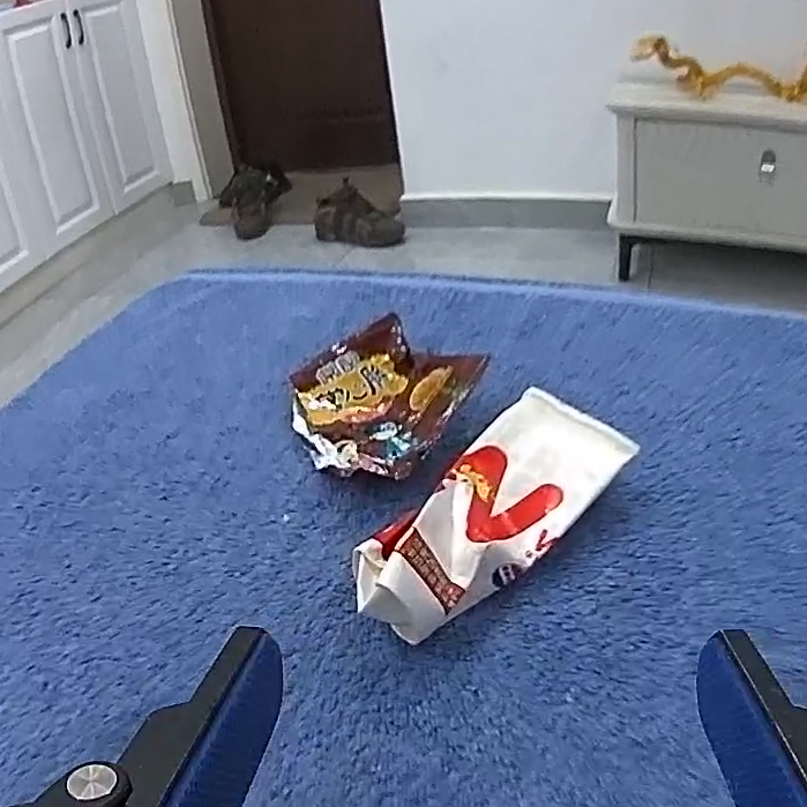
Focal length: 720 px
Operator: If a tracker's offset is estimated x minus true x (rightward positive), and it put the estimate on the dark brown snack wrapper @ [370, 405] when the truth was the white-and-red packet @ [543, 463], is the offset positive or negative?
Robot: negative
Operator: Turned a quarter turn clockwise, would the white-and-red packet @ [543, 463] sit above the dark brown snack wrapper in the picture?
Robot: no
